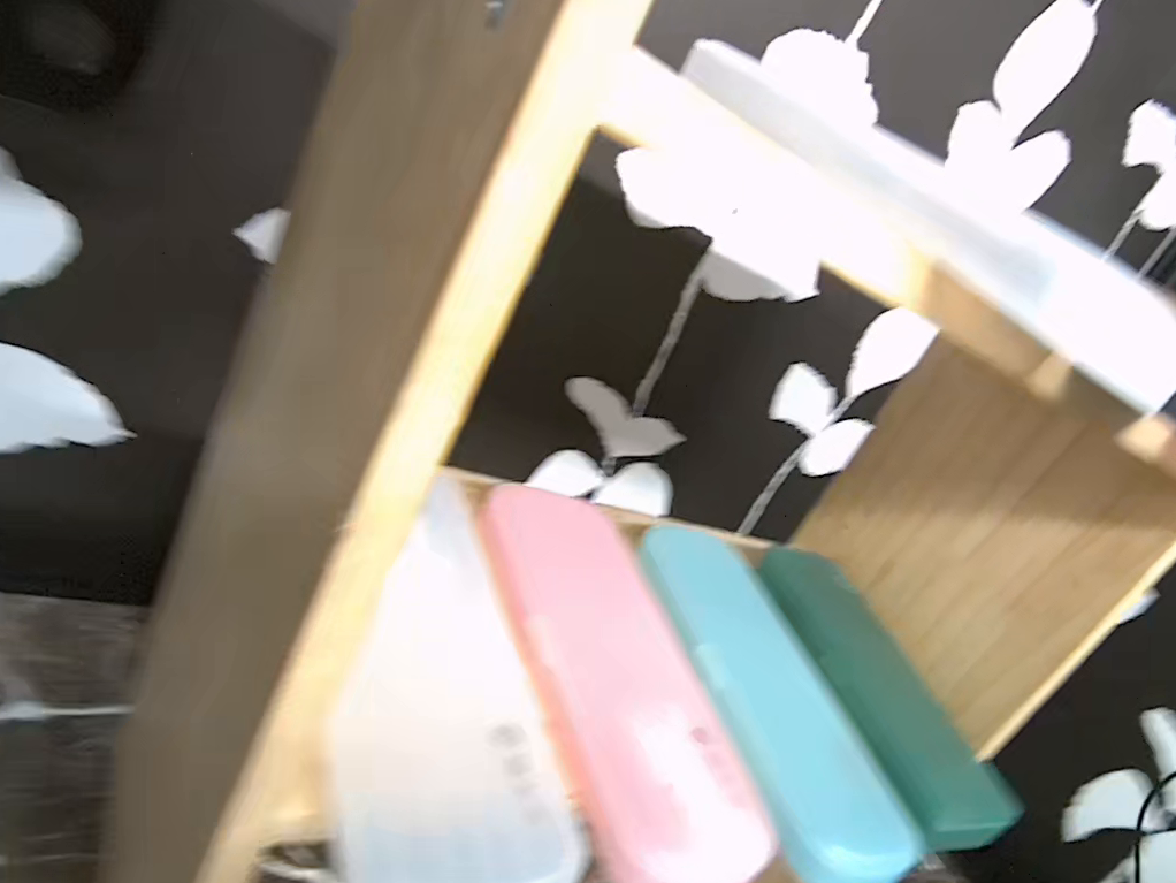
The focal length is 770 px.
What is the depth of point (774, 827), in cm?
32.9
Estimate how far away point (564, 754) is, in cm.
29.9
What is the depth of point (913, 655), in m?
0.495
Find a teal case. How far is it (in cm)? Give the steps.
Pixel: (954, 793)
Opposite edges: (780, 548), (987, 843)
Span in the image = √((987 - 780)² + (843 - 548)²) = 360 px
Real span ≈ 19.9 cm
Distance = focal length · real span / span in the image = 770 · 19.9 / 360 = 42.6 cm
